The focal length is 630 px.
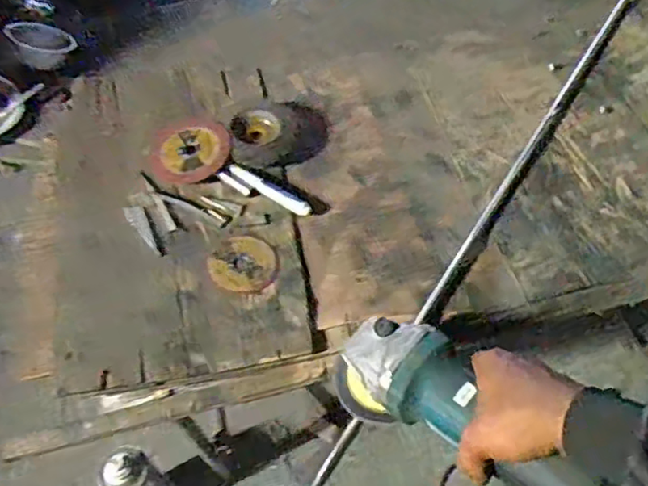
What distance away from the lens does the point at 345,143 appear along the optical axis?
0.748 m

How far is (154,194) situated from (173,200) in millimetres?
21

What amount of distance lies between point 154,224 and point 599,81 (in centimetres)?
56.5

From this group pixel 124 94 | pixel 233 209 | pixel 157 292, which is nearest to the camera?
pixel 157 292

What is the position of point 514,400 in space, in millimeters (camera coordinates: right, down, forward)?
(128, 105, 425)

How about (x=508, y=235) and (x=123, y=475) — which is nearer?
(x=508, y=235)

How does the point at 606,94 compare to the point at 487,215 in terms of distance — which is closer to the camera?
the point at 487,215

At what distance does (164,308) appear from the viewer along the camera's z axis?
0.608m

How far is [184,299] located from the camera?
2.029ft

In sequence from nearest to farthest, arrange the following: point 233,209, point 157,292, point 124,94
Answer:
point 157,292
point 233,209
point 124,94

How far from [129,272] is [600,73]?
62.1 cm

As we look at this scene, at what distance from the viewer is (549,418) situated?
1.312ft

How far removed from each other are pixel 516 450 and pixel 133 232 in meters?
0.422

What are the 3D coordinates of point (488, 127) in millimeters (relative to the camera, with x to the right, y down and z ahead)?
(199, -140, 768)

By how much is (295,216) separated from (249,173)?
73mm

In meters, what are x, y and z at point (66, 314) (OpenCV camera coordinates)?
(-0.234, 0.065, 0.577)

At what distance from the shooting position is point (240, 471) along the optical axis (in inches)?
33.79

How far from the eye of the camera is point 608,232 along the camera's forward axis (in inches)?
26.53

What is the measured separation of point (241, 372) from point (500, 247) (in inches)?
11.55

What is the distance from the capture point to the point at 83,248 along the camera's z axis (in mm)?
625

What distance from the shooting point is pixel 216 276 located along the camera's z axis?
0.635m

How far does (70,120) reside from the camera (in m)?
0.725
